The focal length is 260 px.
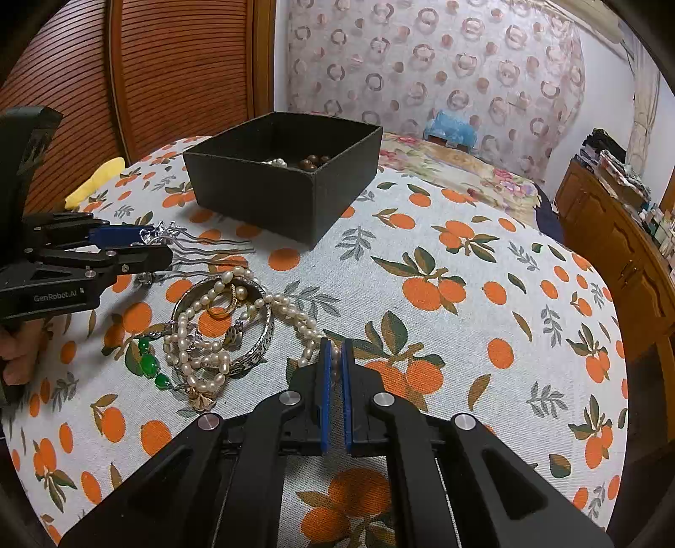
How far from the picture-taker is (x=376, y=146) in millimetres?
206

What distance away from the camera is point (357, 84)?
1.554 meters

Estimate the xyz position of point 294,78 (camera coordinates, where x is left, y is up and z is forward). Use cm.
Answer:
(35.0, 172.1, 164.9)

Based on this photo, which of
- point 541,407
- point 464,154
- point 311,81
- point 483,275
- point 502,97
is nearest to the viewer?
point 541,407

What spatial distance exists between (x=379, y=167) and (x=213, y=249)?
0.195 meters

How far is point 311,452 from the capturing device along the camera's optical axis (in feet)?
0.221

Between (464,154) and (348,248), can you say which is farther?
(464,154)

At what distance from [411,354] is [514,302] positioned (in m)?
0.094

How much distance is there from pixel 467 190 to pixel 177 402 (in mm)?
1052

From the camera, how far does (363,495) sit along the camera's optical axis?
85mm

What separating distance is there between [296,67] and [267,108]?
448mm

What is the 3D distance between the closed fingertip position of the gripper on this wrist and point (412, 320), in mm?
48

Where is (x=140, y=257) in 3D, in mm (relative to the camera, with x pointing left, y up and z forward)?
(122, 17, 128)

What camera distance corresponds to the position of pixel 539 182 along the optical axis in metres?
1.416

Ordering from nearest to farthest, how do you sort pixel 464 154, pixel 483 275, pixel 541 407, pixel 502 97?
pixel 541 407, pixel 483 275, pixel 464 154, pixel 502 97

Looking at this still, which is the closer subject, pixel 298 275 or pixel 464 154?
pixel 298 275

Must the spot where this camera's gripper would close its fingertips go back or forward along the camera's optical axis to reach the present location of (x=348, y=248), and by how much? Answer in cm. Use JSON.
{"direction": "forward", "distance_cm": 5.1}

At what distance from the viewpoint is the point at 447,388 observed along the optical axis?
0.386 ft

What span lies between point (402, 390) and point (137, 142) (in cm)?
103.0

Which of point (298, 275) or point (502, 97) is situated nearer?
point (298, 275)

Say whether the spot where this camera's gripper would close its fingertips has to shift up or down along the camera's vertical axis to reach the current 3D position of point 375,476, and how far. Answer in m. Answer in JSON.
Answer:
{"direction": "down", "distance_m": 0.048}

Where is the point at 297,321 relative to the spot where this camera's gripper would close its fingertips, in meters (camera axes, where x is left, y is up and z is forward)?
(0.022, 0.017, 0.009)

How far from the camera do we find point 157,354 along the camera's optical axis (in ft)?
0.394

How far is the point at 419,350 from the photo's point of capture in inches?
5.19

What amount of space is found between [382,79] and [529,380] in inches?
81.82

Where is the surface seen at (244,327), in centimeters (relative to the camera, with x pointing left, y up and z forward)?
(5.0, -2.4, 13.5)

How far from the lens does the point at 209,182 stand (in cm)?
17.7
